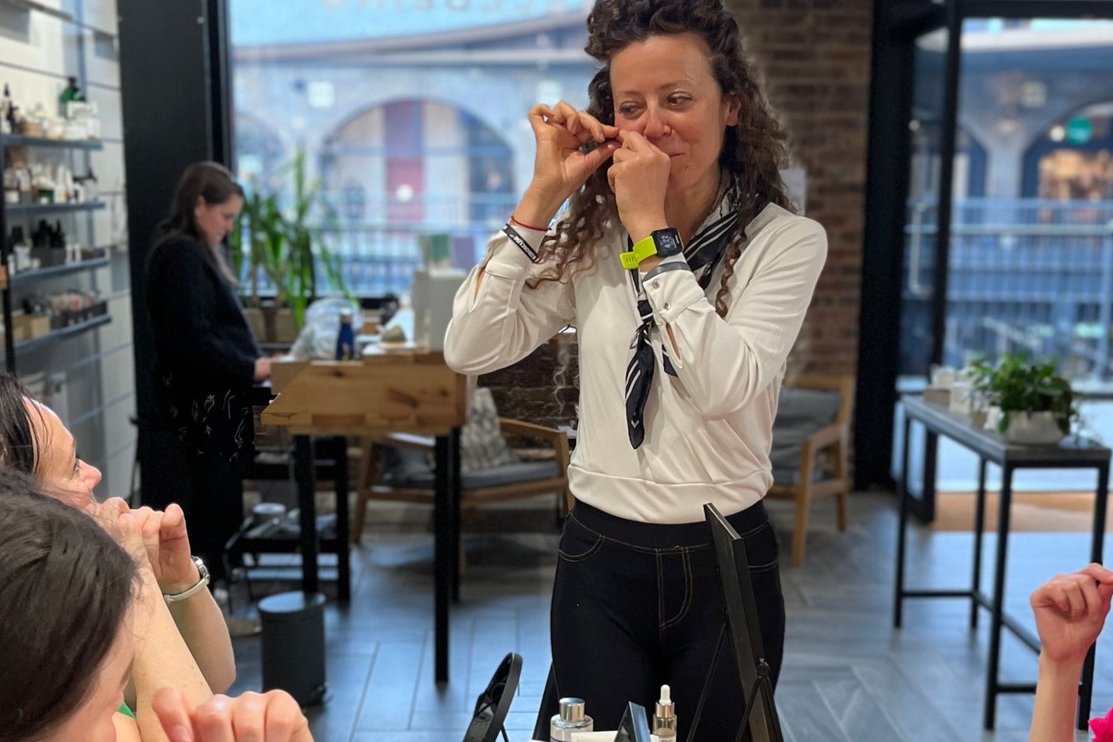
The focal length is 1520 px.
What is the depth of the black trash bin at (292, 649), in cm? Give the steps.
Endpoints: (300, 591), (302, 706)
True span ≈ 35.3 cm
Span in pixels = √((302 - 300)² + (706 - 591)²) = 115 px
Distance = focal length · true span / span in pixels = 1520 · 35.3 / 115 = 466.6 cm
